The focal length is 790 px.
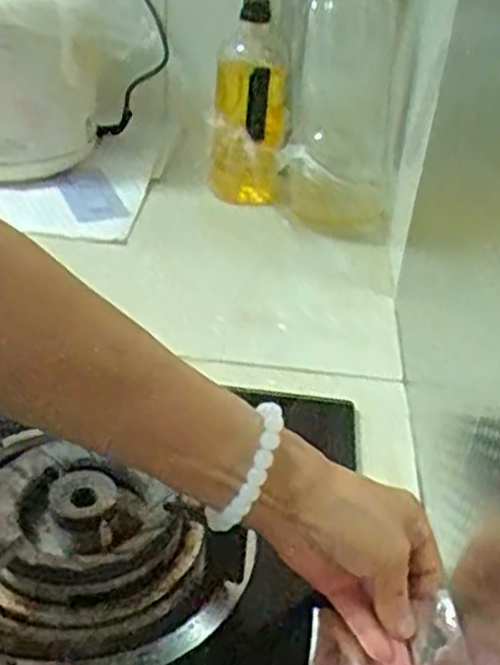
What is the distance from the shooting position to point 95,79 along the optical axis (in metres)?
0.898

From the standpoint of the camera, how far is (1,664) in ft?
1.384

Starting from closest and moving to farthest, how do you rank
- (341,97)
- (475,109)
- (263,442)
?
(263,442), (475,109), (341,97)

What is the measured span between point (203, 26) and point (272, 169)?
7.36 inches

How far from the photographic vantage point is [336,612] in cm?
45.1

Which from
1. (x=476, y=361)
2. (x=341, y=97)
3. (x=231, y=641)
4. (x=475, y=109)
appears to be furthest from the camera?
(x=476, y=361)

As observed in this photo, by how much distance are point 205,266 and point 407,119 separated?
0.301 m

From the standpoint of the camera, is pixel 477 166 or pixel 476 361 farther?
pixel 476 361

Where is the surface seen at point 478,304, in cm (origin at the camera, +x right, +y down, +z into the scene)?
(26.3, -3.2, 90.0)

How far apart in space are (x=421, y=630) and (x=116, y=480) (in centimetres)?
20.6

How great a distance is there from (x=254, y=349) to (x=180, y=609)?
516 millimetres

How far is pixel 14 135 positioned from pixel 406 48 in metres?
0.435

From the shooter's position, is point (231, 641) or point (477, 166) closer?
point (231, 641)

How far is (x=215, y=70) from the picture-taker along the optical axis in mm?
919

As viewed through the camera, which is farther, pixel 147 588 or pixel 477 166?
pixel 477 166

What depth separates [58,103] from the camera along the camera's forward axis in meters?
0.887

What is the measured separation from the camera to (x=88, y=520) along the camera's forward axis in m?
0.471

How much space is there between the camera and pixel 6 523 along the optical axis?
18.31 inches

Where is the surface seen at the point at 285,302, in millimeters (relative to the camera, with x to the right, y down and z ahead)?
(41, -34, 916)

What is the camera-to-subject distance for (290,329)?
3.000 feet

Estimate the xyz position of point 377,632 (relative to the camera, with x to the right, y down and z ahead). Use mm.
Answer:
(72, 170, 437)

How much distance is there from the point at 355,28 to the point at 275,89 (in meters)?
0.109

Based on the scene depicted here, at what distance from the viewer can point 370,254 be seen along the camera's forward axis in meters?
0.851
